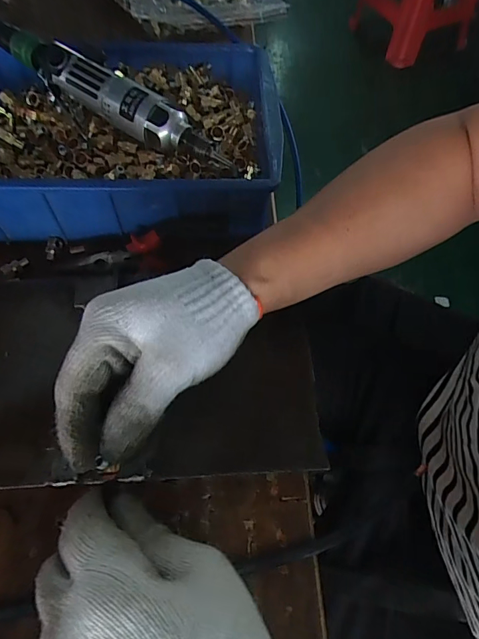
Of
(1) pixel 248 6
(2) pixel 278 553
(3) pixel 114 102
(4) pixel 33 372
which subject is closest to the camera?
(2) pixel 278 553

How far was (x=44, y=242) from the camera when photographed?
39.6cm

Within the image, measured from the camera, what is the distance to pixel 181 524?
0.299 meters

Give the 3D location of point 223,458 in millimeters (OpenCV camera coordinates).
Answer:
(-11, 100, 305)

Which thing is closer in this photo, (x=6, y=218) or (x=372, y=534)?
(x=6, y=218)

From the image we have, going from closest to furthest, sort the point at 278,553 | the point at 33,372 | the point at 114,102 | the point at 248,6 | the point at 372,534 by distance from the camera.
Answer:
the point at 278,553 < the point at 33,372 < the point at 114,102 < the point at 372,534 < the point at 248,6

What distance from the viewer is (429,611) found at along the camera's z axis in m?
0.409

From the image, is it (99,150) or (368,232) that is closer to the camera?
(368,232)

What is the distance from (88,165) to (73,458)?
0.254m

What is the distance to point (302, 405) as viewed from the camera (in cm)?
32.9

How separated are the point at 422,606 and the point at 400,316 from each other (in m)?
0.290

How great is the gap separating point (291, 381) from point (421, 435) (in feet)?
0.625

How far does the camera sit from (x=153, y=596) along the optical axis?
176mm

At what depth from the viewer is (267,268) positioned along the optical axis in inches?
10.70

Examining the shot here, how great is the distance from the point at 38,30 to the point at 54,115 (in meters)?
0.250

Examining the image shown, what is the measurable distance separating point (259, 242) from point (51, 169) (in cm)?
22.3

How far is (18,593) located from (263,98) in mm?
440

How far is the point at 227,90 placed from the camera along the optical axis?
44.3 cm

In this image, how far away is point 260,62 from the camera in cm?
42.5

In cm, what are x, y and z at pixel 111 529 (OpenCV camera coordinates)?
(-6.2, 10.2, 20.5)

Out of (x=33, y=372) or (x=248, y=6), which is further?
(x=248, y=6)

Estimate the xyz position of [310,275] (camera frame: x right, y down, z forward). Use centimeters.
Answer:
(5.0, -3.1, 29.9)

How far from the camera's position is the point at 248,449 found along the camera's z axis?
30.9cm
